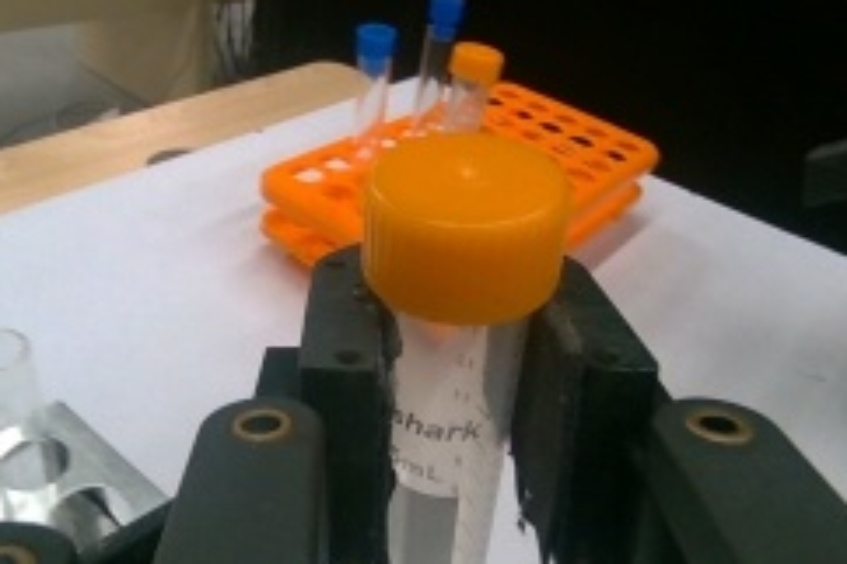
**Question:** If the orange cap seen at x=474, y=64 were moved to exactly where the wide orange-capped tube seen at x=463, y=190 is, would it look smaller in the photo?
[A] yes
[B] no
**Answer:** B

**Question:** In a top-to-bottom list of what's in the photo, would the wide orange-capped tube be placed after the orange cap seen at x=474, y=64?
[A] no
[B] yes
**Answer:** B

**Question:** If the orange cap seen at x=474, y=64 is ranked as more distant from the camera than the wide orange-capped tube, is that ranking wrong or correct?
[A] correct
[B] wrong
**Answer:** A

**Question:** In pixel coordinates with the origin at the top-left and y increasing downward, which has the smaller y value: the orange cap seen at x=474, y=64 or the wide orange-capped tube?
[A] the orange cap
[B] the wide orange-capped tube
**Answer:** A

